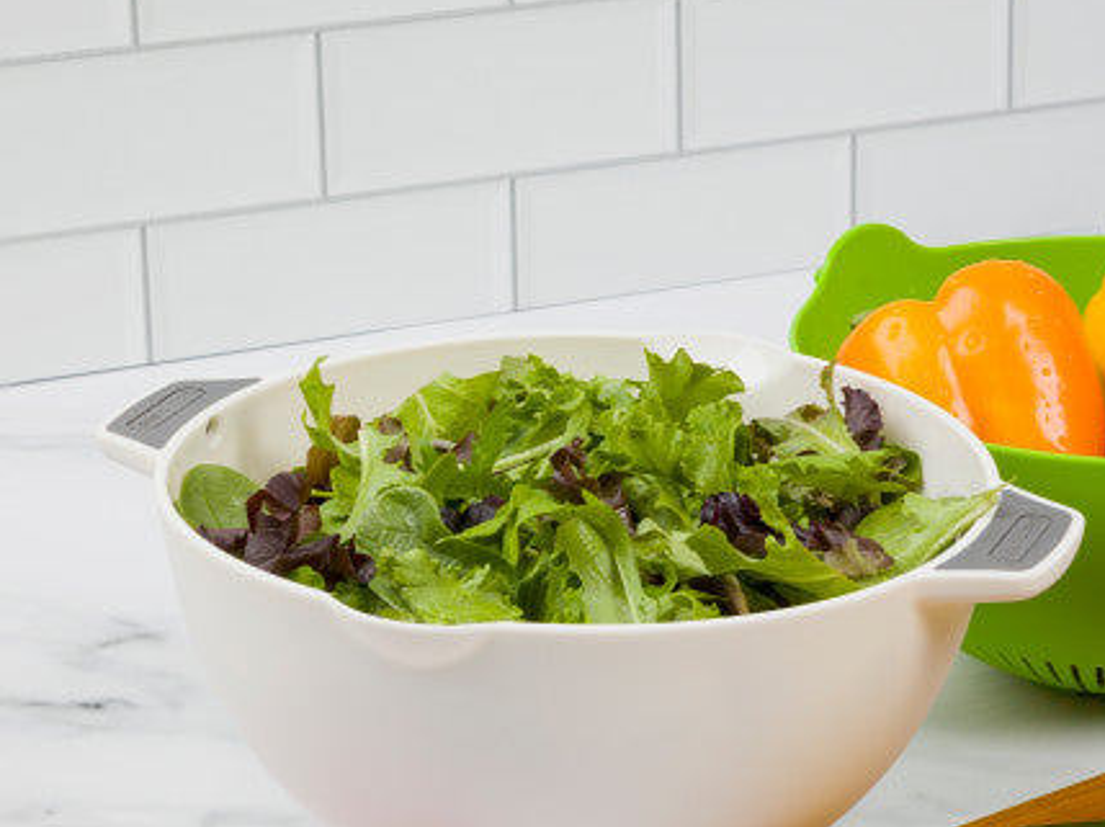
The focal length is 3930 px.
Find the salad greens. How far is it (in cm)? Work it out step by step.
Pixel: (580, 498)
Edge pixels: (179, 506), (990, 498)
Span in the image = sqrt((990 - 179)^2 + (506 - 498)^2) = 811 px
Real span: about 25.8 cm
Distance = focal length * real span / span in the image = 3930 * 25.8 / 811 = 125.0 cm
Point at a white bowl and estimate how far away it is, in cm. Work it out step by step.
Pixel: (580, 704)
Edge pixels: (194, 642), (1044, 588)
Span in the image = sqrt((1044 - 194)^2 + (642 - 588)^2) = 852 px
Real span: about 26.0 cm
Distance = focal length * real span / span in the image = 3930 * 26.0 / 852 = 119.9 cm
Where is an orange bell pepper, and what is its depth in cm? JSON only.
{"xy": [992, 356], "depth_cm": 141.1}
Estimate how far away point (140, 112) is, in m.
1.78
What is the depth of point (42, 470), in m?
1.67
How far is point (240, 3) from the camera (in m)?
1.78
